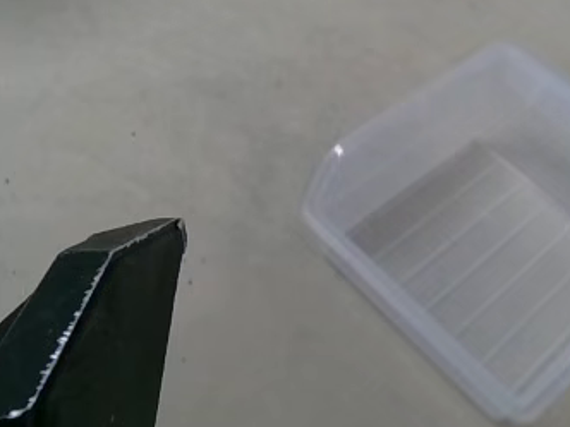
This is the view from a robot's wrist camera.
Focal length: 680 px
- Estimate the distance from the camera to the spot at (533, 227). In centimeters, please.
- approximately 25.4 cm
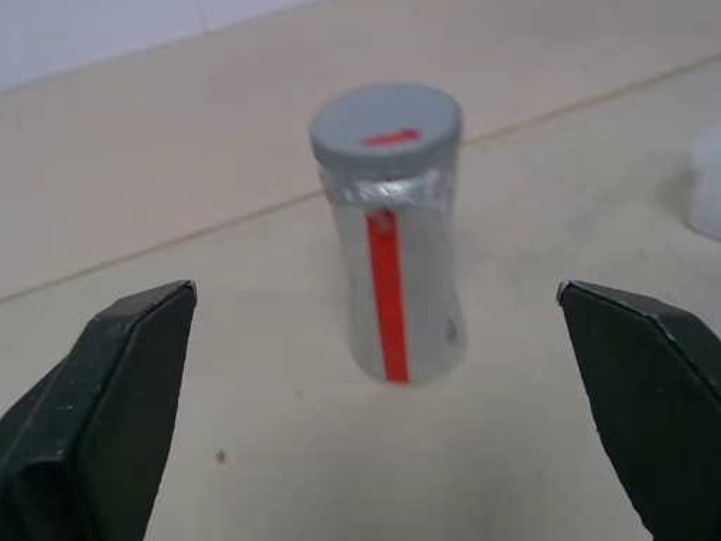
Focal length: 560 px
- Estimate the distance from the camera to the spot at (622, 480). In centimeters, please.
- approximately 8.6 cm
